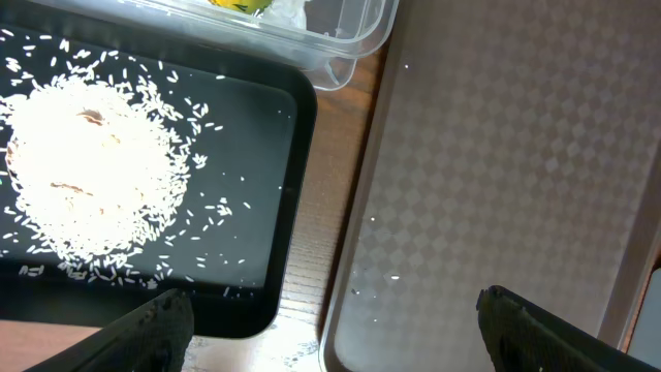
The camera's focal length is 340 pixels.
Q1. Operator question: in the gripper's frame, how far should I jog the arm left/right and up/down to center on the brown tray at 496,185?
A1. right 5.6 inches; down 2.2 inches

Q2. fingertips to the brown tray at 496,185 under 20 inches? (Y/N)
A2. Y

